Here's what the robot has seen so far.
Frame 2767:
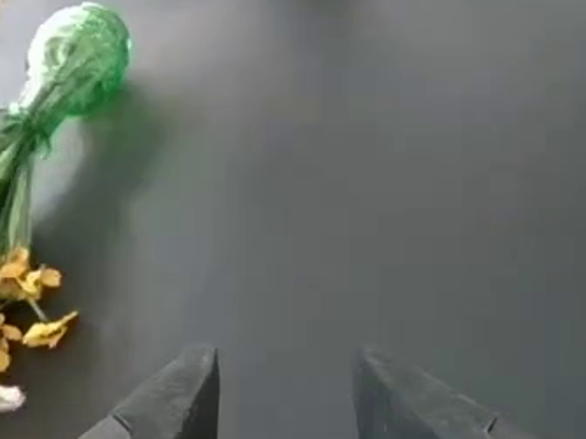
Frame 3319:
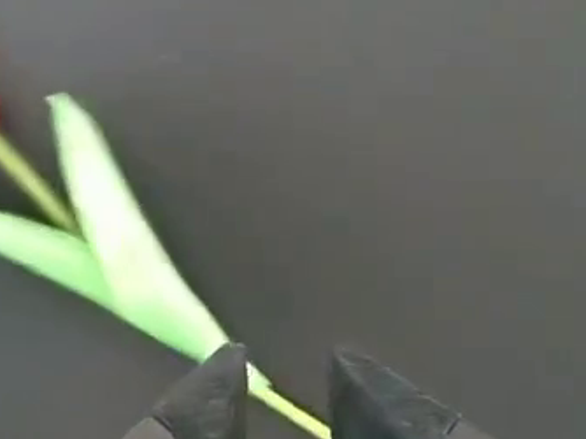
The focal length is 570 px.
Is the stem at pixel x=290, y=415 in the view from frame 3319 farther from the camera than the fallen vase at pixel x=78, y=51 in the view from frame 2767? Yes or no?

No.

